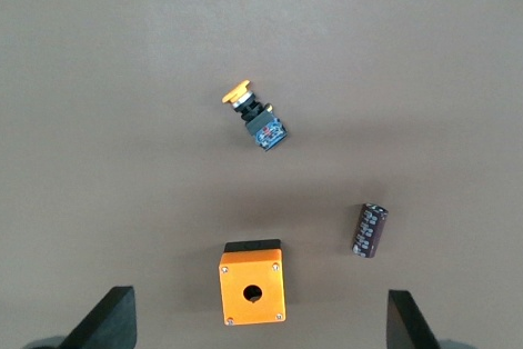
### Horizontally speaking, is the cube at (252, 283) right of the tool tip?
no

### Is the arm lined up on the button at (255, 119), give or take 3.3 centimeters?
no

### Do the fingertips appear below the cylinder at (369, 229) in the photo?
yes

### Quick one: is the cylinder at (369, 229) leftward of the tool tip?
no

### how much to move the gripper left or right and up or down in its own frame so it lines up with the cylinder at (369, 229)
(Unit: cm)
10.7 centimeters to the right, then 8.7 centimeters down

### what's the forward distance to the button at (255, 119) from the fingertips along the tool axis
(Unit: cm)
33.7 centimeters

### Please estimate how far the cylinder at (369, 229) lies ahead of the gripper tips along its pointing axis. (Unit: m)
0.354 meters

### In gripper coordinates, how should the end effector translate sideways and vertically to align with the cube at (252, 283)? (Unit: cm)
3.4 centimeters to the left, then 13.9 centimeters down

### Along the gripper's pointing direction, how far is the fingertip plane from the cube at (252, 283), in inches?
12.5 inches

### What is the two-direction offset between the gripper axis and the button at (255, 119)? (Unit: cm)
2.9 centimeters to the left, then 4.9 centimeters up

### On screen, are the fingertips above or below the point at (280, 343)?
above

